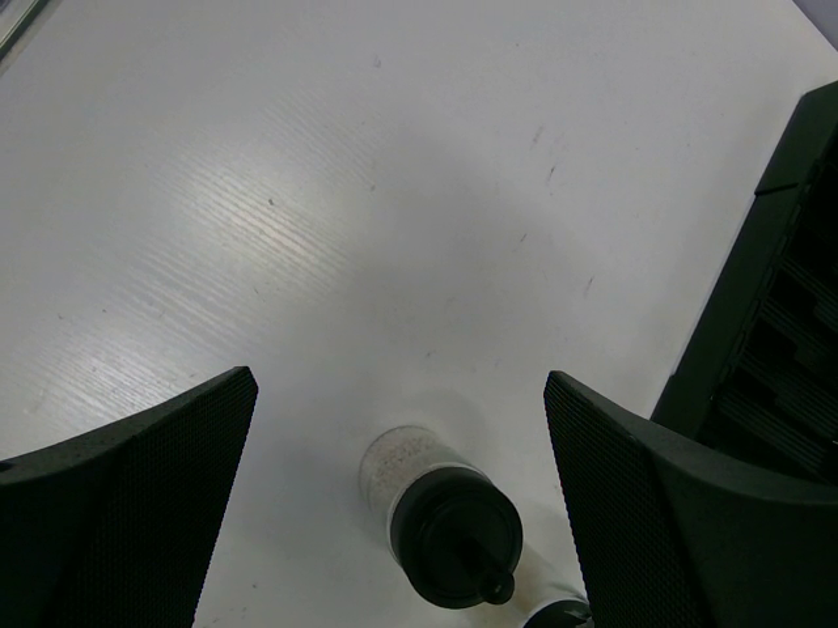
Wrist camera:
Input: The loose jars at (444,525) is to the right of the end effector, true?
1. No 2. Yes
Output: 2
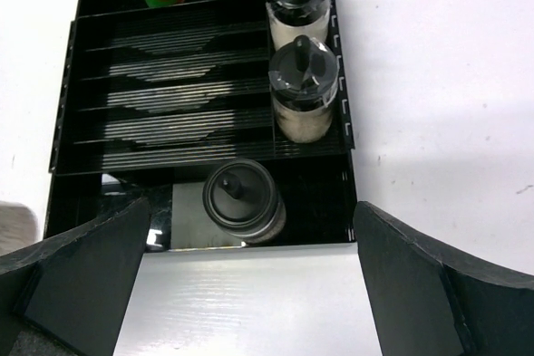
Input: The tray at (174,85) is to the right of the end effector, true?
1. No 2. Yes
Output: 1
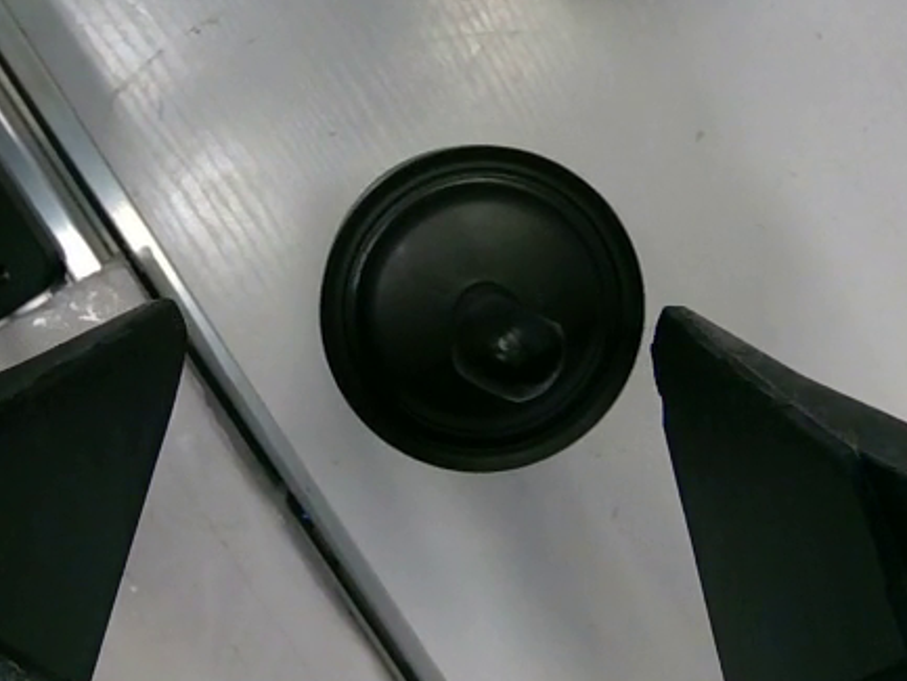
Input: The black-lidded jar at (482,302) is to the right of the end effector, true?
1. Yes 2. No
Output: 1
